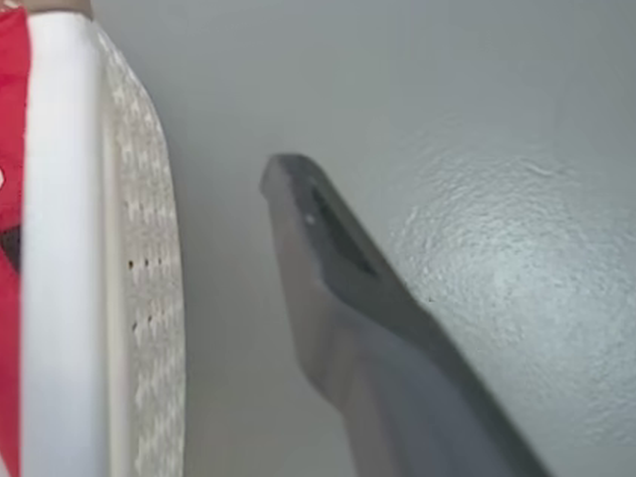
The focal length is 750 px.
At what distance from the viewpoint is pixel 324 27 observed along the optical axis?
0.754 ft

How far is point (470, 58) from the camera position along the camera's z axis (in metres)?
0.230

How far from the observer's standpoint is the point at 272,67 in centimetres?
22.9

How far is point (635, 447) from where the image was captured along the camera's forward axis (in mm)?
228

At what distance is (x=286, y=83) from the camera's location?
23.0cm

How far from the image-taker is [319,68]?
0.756ft

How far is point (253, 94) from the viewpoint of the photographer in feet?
0.751
